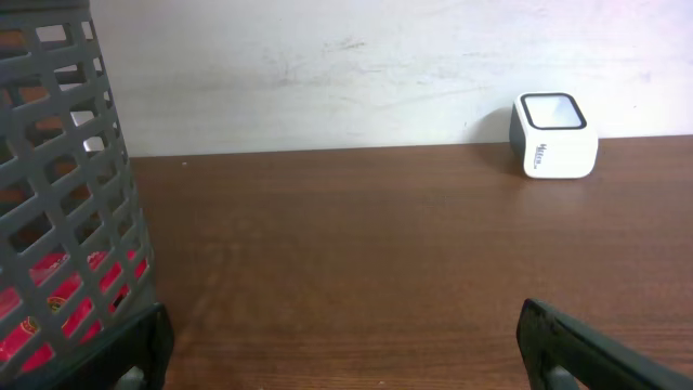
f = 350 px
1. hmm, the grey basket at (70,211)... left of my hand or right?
left
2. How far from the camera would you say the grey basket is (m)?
0.223 meters
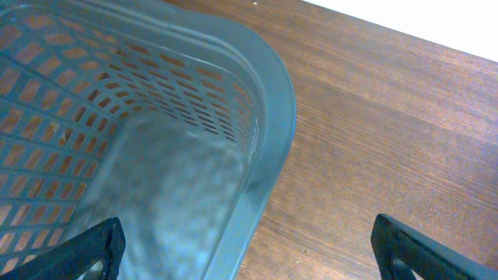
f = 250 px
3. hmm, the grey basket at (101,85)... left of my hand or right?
left
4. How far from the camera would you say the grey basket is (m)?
0.346 meters
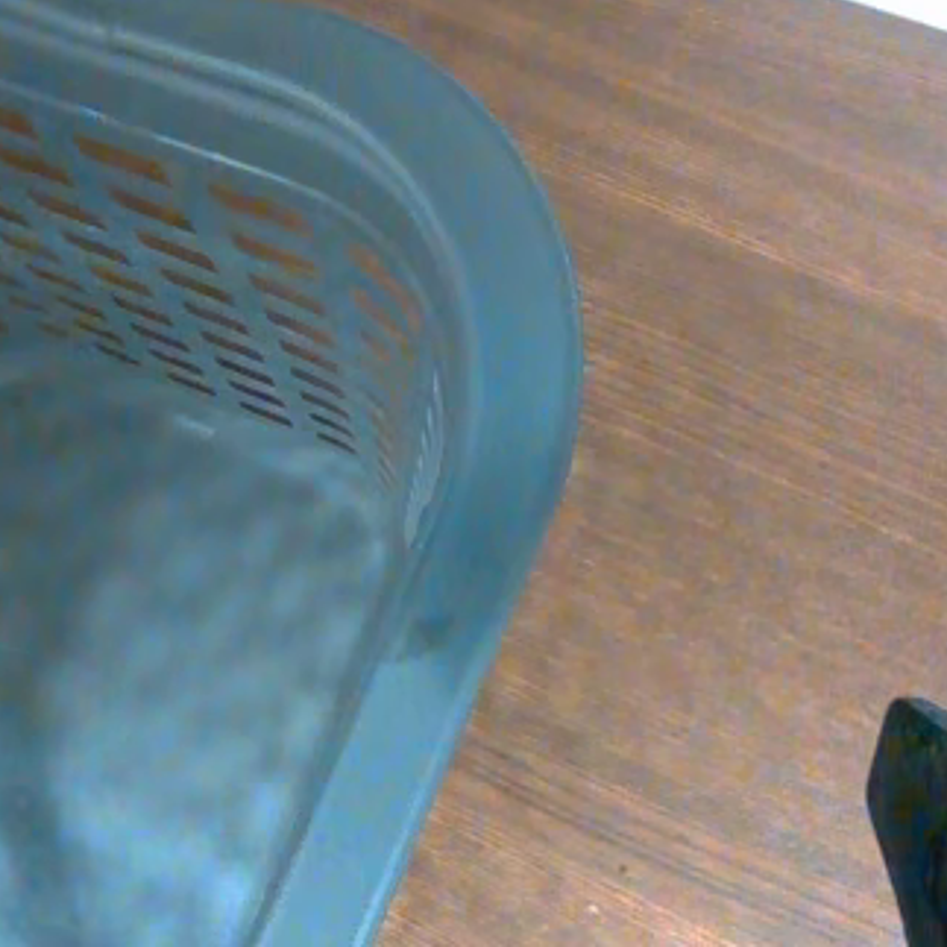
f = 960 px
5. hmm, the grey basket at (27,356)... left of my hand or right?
left
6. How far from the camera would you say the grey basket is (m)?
0.432 meters
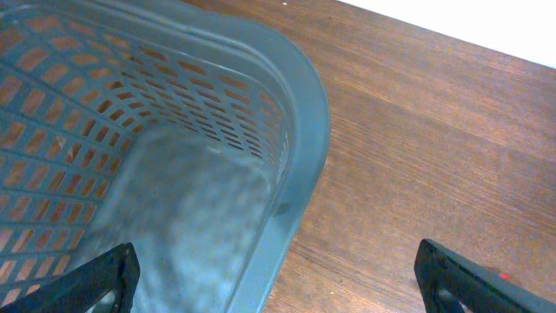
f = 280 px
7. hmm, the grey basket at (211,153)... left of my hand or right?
left
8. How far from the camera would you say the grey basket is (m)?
0.418 meters
